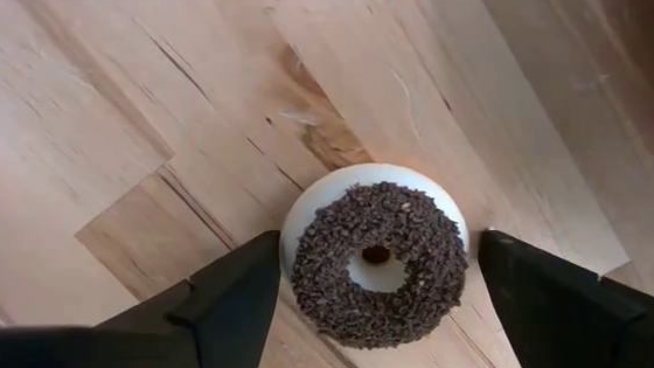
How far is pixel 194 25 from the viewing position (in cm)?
9.6

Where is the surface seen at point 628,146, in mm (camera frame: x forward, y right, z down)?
(95, 79, -10)

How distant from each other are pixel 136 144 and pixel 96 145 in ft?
0.038

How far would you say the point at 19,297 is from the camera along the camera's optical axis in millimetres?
128

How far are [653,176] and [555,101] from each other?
3.4 cm

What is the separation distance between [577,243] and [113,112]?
134 millimetres

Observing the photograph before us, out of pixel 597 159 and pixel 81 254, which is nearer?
pixel 597 159

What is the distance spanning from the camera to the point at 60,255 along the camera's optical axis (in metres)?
0.120

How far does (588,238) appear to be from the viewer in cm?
10.4

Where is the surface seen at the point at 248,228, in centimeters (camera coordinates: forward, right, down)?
(11.1, -2.3, 1.3)

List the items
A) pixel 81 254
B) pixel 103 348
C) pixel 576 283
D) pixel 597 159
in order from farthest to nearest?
pixel 81 254
pixel 597 159
pixel 576 283
pixel 103 348

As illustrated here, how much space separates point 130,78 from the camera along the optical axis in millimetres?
101

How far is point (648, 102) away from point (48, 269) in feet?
0.581

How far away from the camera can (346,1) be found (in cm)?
9.1

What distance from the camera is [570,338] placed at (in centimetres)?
6.8

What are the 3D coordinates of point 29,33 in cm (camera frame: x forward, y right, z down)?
(10.0, -7.6, -3.9)

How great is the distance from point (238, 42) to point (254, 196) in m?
0.041

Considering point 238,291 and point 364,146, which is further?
point 364,146

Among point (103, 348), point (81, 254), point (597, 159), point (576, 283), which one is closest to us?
point (103, 348)

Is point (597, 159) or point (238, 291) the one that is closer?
point (238, 291)

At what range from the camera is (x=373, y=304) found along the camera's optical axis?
10.1 cm

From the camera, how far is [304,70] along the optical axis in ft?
0.317

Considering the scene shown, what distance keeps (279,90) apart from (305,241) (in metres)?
0.039
